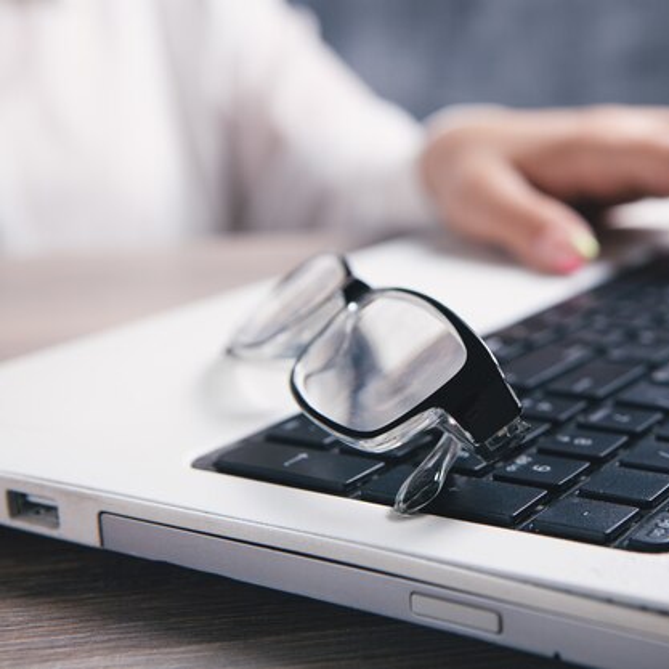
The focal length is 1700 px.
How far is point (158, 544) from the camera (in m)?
0.469
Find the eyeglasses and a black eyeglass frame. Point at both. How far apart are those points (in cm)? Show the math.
Eyeglasses: at (384, 369), depth ≈ 47.9 cm
Black eyeglass frame: at (453, 398), depth ≈ 44.8 cm
Difference in the image plane ≈ 2.2 cm
Depth difference = 47.9 - 44.8 = 3.1 cm
Straight-line distance = √(difference in the image plane² + depth difference²) = √(2.2² + 3.1²) = 3.8 cm
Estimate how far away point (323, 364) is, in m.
0.493
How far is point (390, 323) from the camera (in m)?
0.493
